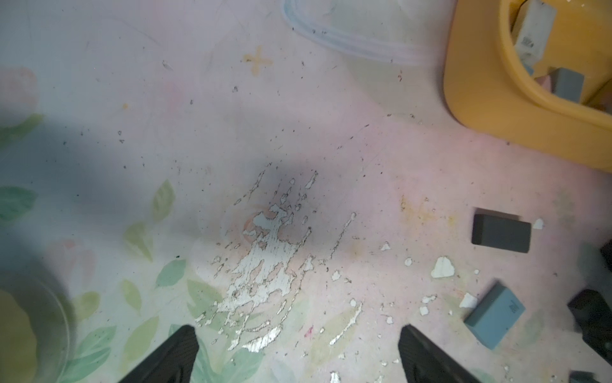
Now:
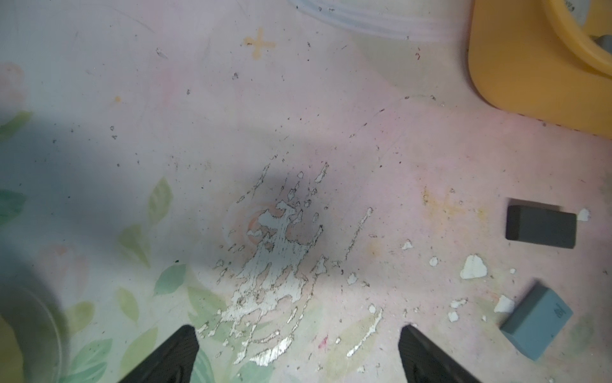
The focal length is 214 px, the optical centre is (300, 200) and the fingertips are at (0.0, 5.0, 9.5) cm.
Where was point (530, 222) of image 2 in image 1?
[492, 230]
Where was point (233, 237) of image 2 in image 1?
[229, 236]
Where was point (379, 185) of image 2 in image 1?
[362, 193]
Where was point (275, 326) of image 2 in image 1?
[266, 316]
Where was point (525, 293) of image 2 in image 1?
[486, 291]
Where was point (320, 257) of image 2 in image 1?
[308, 256]
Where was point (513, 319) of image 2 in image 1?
[475, 313]
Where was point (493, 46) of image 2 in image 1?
[462, 76]
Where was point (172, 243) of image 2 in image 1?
[174, 240]
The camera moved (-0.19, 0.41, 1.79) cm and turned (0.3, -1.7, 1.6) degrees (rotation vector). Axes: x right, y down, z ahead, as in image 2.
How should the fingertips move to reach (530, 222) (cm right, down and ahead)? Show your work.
In image 1: (492, 230)
Lens distortion: small
Corrected for the turn = (492, 230) rotated by (-0.3, 1.7, -1.6) degrees = (505, 226)
Disparity in x = 505 - 530 = -25 px
Pixels from centre = 505 - 300 = 205 px
Depth = (focal length * move right - pixels from centre * move ahead) / disparity = (214 * (-0.19) - 205 * 1.79) / (-25) = (-40.66 - 366.95) / (-25) = -407.61 / (-25) = 16.3 cm
Right of the camera = (x - centre x) * depth / focal length = (530 - 300) * 16.3 / 214 = 17.5 cm
Down from the camera = (y - centre y) * depth / focal length = (222 - 200) * 16.3 / 214 = 1.7 cm
From the fingertips = (right, down, depth) - fingertips = (17.5, 1.7, 16.3) - (0.0, 5.0, 9.5) = (17.5, -3.3, 6.8) cm
Would closing now pinch that exact spot? no
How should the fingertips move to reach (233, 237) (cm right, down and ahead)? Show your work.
In image 1: (229, 236)
Lens distortion: small
Corrected for the turn = (229, 236) rotated by (-0.3, 1.7, -1.6) degrees = (237, 239)
Disparity in x = 237 - 233 = 4 px, too small to triangulate
Estimated depth ≈ 15.6 cm
Right of the camera ≈ -4.9 cm
Down from the camera ≈ 2.5 cm
From the fingertips = (right, down, depth) - fingertips = (-4.9, 2.5, 15.6) - (0.0, 5.0, 9.5) = (-4.9, -2.5, 6.1) cm
Would closing now pinch that exact spot? no
